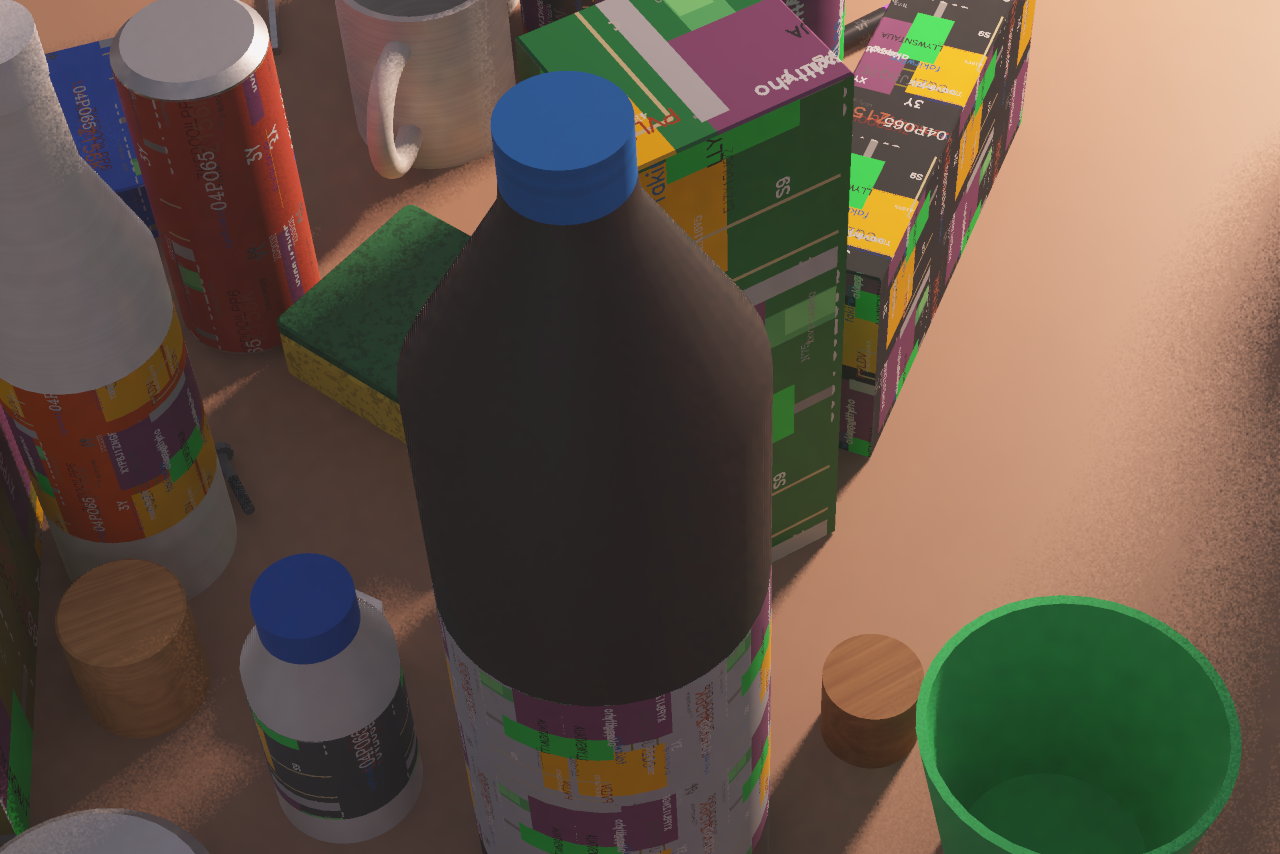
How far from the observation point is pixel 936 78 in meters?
0.81

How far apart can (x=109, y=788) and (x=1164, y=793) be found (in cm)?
33.1

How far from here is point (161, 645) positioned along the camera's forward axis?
2.387 ft

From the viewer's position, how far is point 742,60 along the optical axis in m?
0.64

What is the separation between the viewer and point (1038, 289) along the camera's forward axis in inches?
34.12

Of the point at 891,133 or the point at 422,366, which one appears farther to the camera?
the point at 891,133

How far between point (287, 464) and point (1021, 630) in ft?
0.92

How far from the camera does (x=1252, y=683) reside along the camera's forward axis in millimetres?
754

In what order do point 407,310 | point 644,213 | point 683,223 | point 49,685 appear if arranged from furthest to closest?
1. point 407,310
2. point 49,685
3. point 683,223
4. point 644,213

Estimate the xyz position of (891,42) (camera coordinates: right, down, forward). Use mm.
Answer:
(88, -135, 819)

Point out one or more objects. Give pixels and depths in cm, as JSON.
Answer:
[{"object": "bolt", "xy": [232, 476], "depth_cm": 81.7}, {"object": "box", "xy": [920, 180], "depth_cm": 77.5}]

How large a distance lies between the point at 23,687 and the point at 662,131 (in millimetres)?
293

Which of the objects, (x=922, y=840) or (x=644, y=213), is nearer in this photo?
(x=644, y=213)

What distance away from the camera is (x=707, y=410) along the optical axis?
0.52 meters

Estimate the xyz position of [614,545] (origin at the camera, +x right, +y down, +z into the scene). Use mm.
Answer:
(-6, 27, 525)

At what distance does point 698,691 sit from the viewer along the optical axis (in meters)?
0.58

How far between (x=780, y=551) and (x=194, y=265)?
0.755 ft

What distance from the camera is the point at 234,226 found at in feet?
2.64
